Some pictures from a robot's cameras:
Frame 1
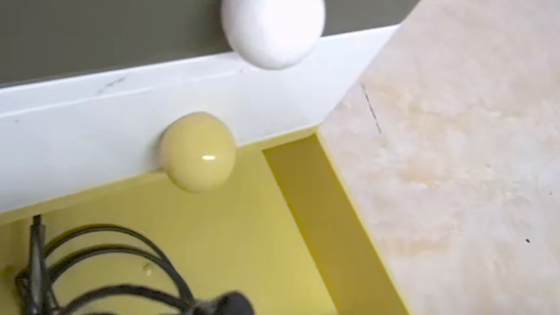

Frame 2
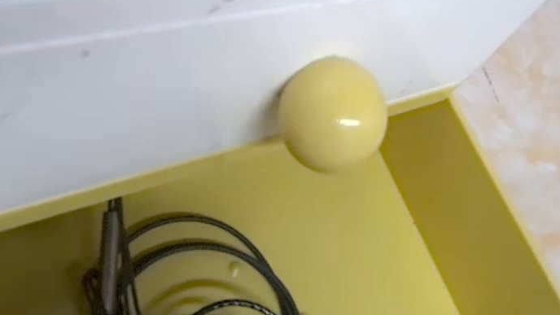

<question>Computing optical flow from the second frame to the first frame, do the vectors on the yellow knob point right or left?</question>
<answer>left</answer>
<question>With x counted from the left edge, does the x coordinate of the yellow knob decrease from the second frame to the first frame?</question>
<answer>yes</answer>
